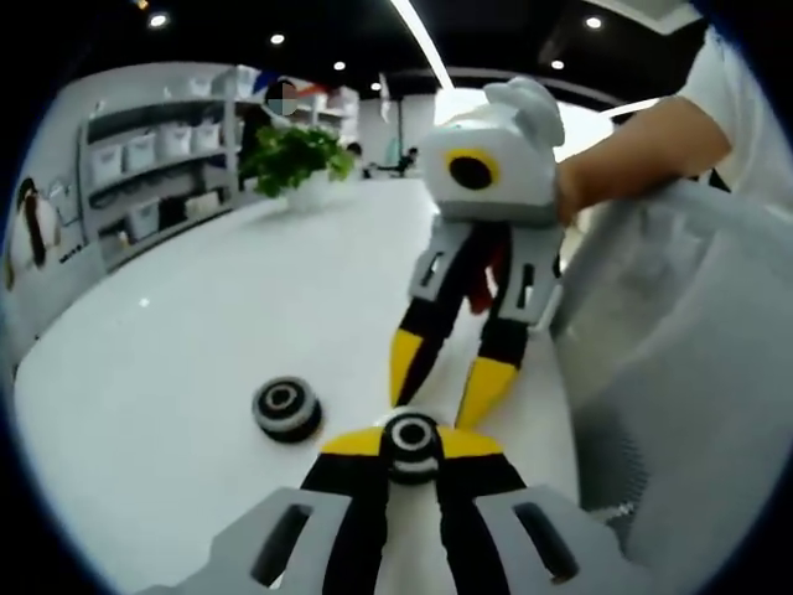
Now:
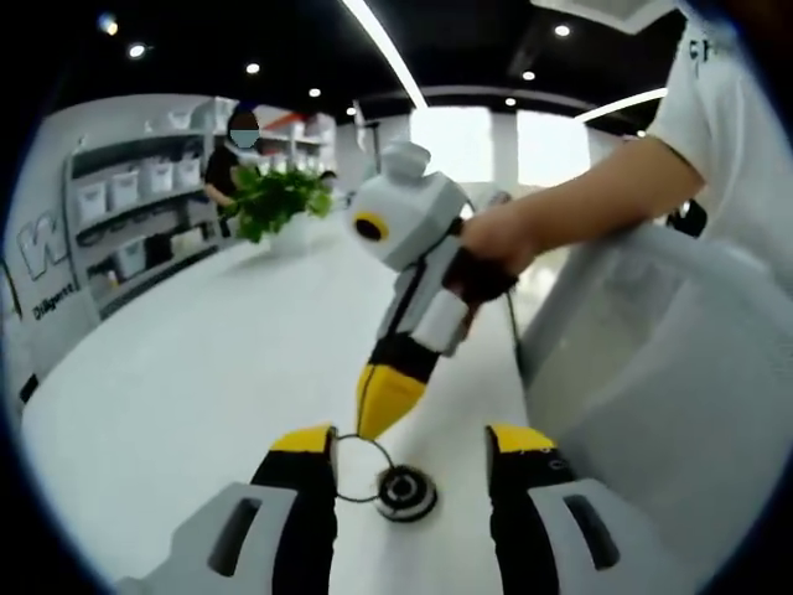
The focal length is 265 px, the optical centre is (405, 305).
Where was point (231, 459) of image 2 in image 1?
[215, 393]
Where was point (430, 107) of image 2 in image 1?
[456, 87]
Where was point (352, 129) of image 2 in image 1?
[376, 103]
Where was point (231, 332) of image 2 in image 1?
[238, 273]
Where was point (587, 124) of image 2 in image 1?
[613, 120]
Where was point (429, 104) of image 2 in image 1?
[455, 85]
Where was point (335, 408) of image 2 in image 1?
[342, 343]
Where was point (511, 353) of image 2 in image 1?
hidden
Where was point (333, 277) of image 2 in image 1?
[351, 229]
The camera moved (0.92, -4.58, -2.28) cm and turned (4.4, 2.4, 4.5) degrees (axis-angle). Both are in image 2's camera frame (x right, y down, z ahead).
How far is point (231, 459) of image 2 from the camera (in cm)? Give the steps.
Same point in image 1: (215, 393)
Lens distortion: too large to triangulate
Depth by eye ≈ 16.9 cm
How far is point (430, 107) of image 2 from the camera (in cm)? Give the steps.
Same point in image 1: (456, 87)
Lens distortion: too large to triangulate
Depth by eye ≈ 419.5 cm
